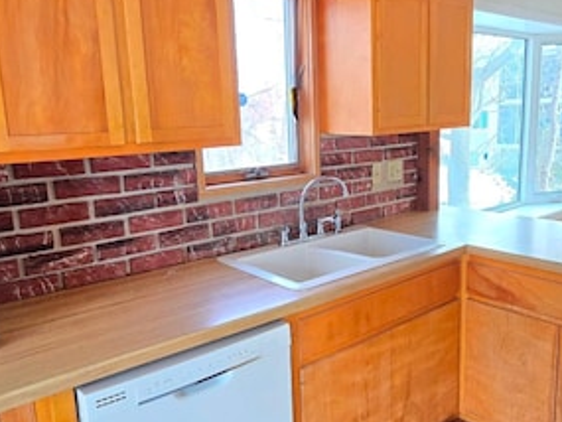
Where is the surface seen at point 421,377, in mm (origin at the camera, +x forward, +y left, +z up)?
(1977, -556, -651)

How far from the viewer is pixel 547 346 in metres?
1.82

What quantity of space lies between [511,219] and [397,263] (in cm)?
93

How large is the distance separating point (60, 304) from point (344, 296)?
0.84m

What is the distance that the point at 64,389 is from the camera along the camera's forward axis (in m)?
1.20

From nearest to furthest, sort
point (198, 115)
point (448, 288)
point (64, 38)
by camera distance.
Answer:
point (64, 38)
point (198, 115)
point (448, 288)

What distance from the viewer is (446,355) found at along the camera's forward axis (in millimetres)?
2065

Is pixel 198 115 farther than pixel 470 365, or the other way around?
pixel 470 365

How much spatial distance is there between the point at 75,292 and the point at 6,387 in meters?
0.54

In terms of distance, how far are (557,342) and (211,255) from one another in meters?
1.31

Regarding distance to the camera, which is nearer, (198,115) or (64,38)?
(64,38)

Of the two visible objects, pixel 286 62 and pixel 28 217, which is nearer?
pixel 28 217

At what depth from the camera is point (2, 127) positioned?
4.33ft

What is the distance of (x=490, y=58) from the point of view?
3.41 metres

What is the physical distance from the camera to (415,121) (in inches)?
87.9

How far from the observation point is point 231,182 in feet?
6.79

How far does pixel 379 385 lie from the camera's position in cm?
182

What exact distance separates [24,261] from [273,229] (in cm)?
91

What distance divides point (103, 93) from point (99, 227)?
49cm

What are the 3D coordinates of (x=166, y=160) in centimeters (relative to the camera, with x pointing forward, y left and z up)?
(186, 38, 17)

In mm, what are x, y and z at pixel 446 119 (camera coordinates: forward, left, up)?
(2363, -785, 427)

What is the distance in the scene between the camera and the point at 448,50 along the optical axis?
90.3 inches

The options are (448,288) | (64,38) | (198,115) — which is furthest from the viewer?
(448,288)
